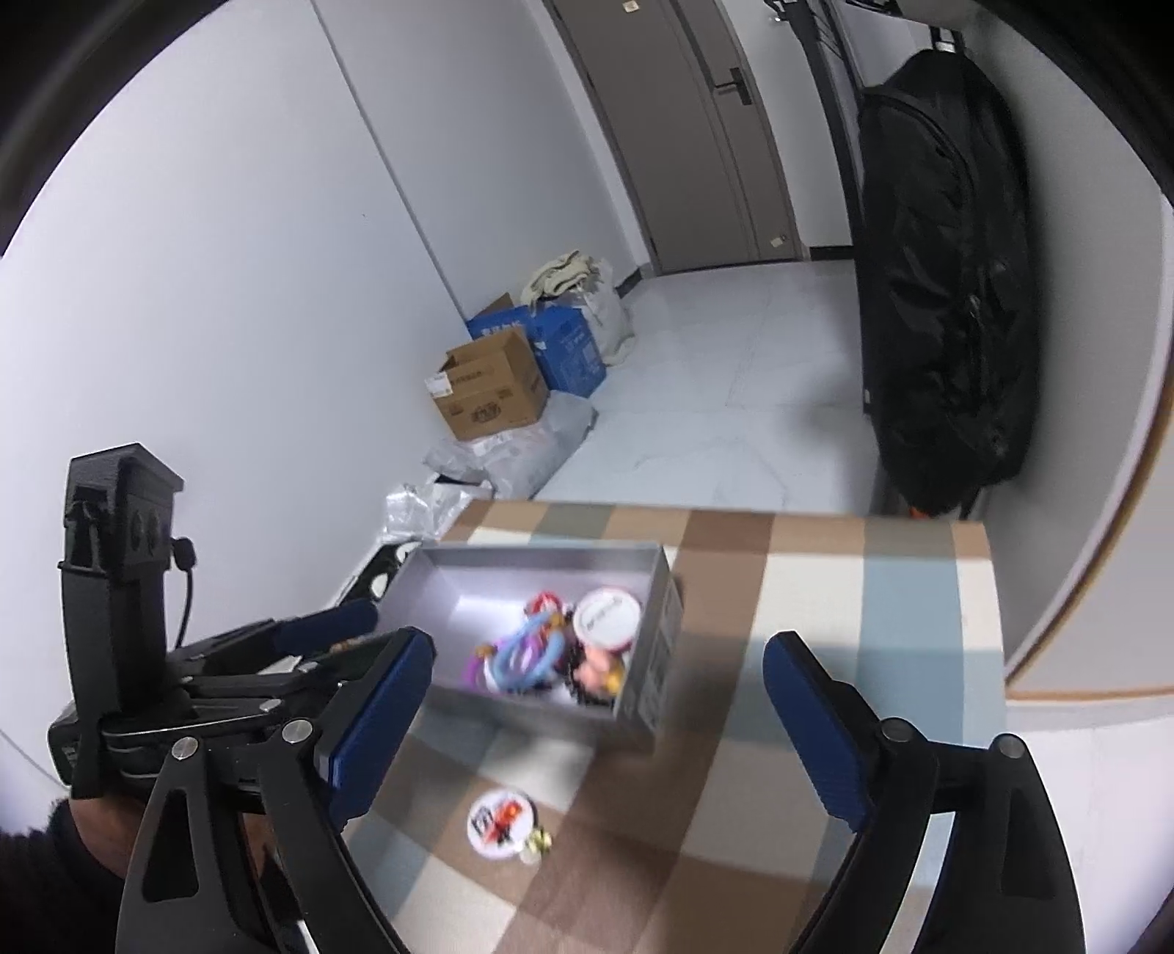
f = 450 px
Does the box at 486,389 fit in 580 mm of space side to side?
Yes
what is distance of the tall black bag to the camera
(Unit: millimeters)
232 mm, roughly.
What's the camera's distance to the box at 486,389, in millimeters?
1113 mm from the camera.
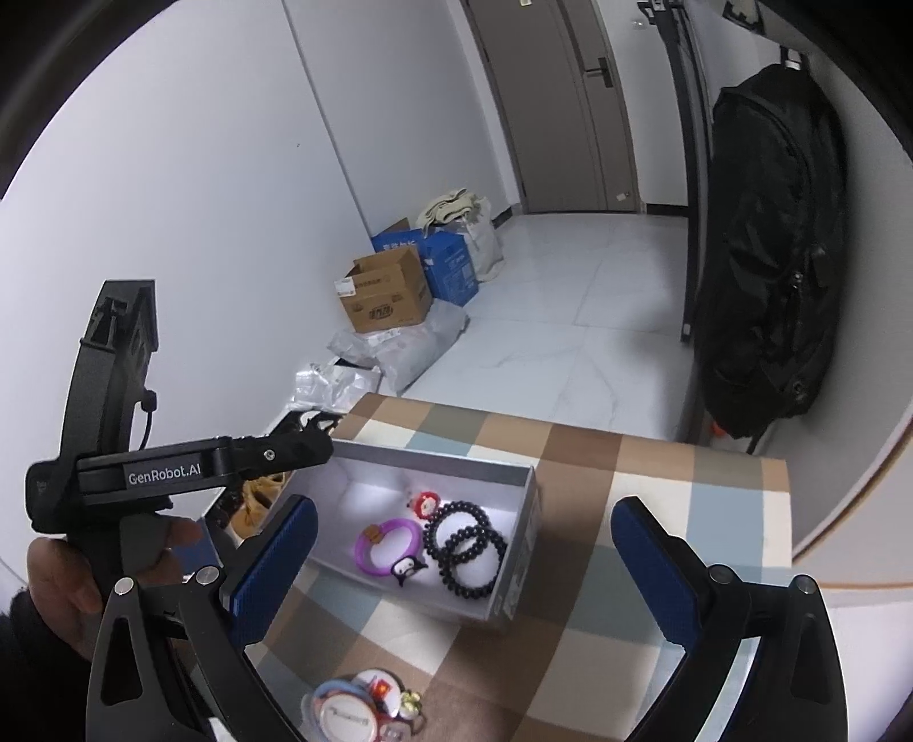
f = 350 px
what is distance of the box at 385,292 to the camera
(Unit: millimeters)
1072 mm, roughly.
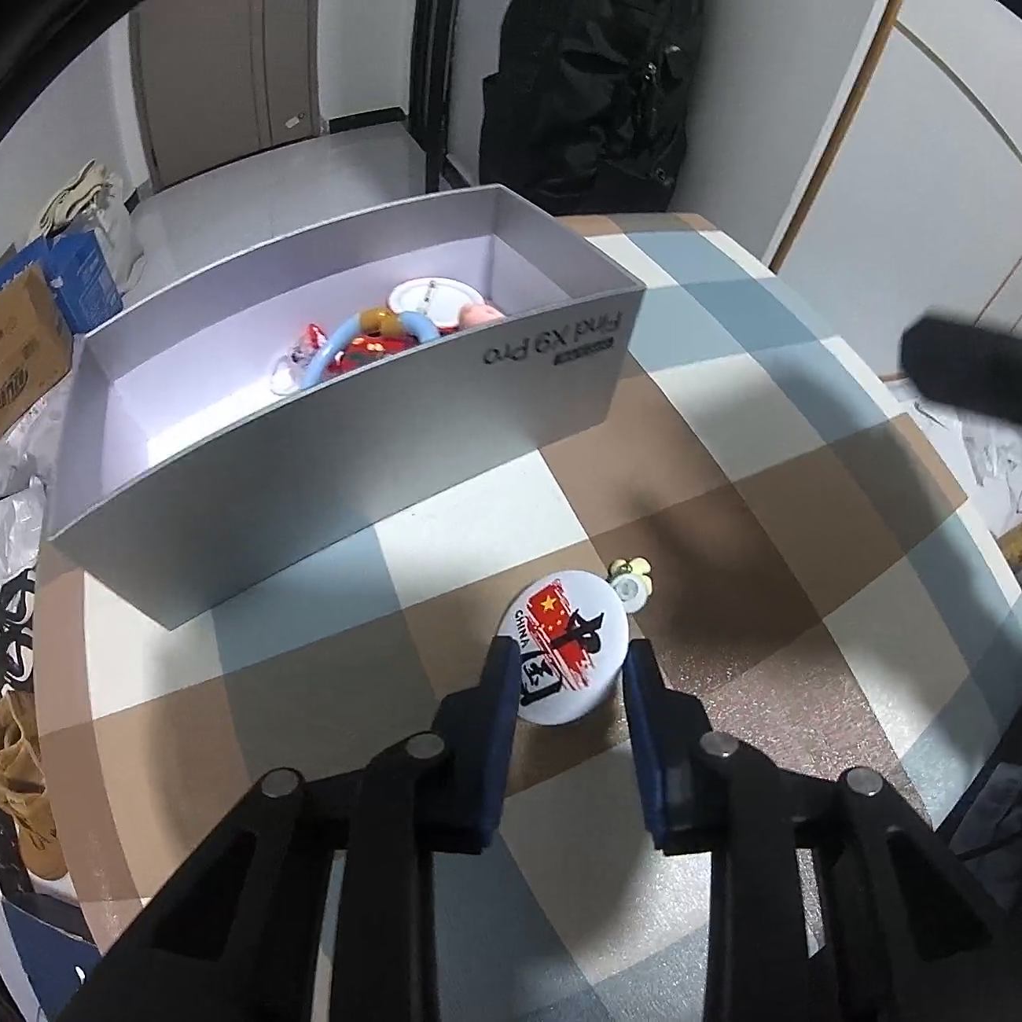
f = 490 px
what is distance of the round badge at 567,623 to the camera
(Unit: millimeters)
119 mm, roughly.
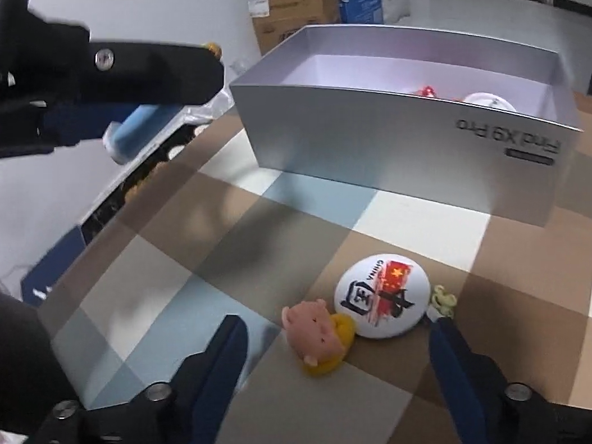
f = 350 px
what is distance of the round white badge at 385,291 to the camera
(Unit: millimeters)
146 mm, roughly.
